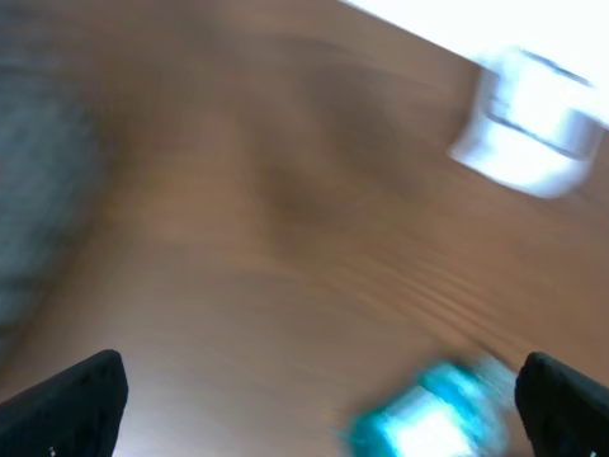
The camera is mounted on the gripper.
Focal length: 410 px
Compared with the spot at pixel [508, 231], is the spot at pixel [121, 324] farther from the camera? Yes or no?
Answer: no
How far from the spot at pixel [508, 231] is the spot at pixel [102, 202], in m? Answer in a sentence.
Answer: The direct distance between the spot at pixel [102, 202] and the spot at pixel [508, 231] works out to 0.430m.
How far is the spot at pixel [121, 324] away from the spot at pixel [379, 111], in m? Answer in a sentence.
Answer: Taking depth into account, the spot at pixel [121, 324] and the spot at pixel [379, 111] are 0.346m apart.
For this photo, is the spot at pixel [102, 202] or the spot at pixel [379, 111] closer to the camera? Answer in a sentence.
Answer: Measured from the camera, the closer of the spot at pixel [102, 202] and the spot at pixel [379, 111] is the spot at pixel [102, 202].
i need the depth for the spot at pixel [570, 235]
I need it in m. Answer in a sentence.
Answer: Measured from the camera, the spot at pixel [570, 235] is 0.480m away.
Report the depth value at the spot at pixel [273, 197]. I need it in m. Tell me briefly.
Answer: The spot at pixel [273, 197] sits 0.422m from the camera.
